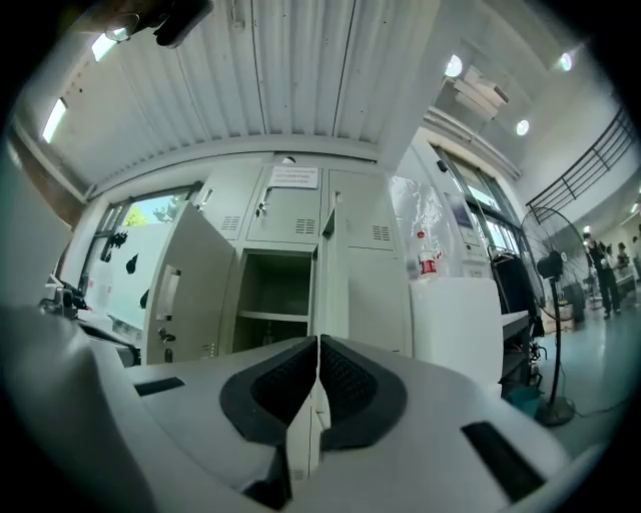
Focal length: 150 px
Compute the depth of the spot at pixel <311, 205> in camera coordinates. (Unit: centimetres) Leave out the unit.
58.4
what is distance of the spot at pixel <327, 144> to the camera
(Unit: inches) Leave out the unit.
53.1
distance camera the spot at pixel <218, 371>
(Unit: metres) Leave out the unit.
0.052
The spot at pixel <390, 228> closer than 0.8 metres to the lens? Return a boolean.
true
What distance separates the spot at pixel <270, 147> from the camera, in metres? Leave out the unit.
1.339
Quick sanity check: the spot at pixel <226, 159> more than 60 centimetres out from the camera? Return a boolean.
true
